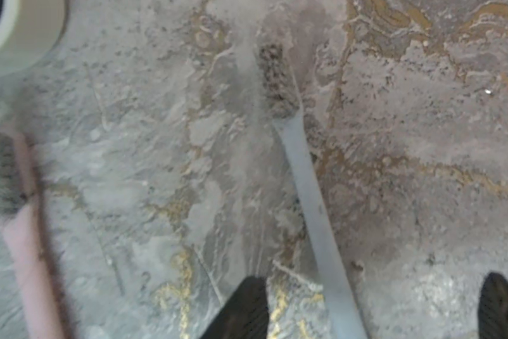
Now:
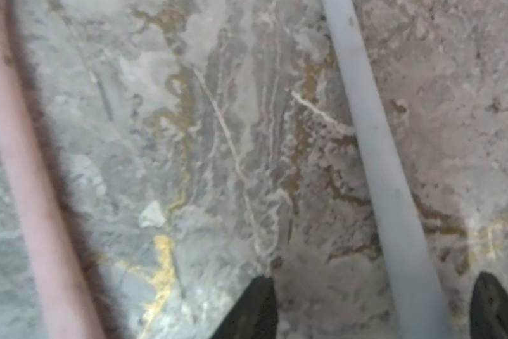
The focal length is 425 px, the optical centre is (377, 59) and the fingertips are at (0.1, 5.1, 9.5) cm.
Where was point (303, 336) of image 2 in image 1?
out of view
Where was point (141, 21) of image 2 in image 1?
[152, 212]
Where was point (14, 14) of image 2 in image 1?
[45, 213]
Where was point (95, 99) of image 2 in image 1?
[110, 278]
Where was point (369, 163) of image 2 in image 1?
[334, 314]
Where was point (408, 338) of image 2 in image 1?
out of view
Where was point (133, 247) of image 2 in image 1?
out of view
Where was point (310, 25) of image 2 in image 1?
[287, 207]
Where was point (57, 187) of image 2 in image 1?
out of view
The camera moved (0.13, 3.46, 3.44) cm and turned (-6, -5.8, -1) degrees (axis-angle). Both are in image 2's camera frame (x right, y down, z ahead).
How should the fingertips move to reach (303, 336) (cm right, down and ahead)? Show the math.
Match in image 1: out of view, so can't triangulate
Estimated depth: about 10.3 cm
Right of the camera: about -1.8 cm
Down from the camera: about 6.3 cm
Offset = (right, down, depth) - fingertips = (-1.8, 6.3, 10.3) - (0.1, 5.1, 9.5) = (-1.9, 1.2, 0.8) cm
Between the fingers? maybe
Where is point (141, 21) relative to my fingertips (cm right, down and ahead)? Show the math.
Match in image 1: (152, 212)
Lens distortion: small, but non-square pixels can throw off triangulation
Estimated depth: about 9.6 cm
Right of the camera = (x - centre x) * depth / focal length = (141 - 377) * 9.6 / 425 = -5.3 cm
Down from the camera = (y - centre y) * depth / focal length = (21 - 59) * 9.6 / 425 = -0.9 cm
Offset = (right, down, depth) - fingertips = (-5.3, -0.9, 9.6) - (0.1, 5.1, 9.5) = (-5.4, -6.0, 0.1) cm
Between the fingers? no
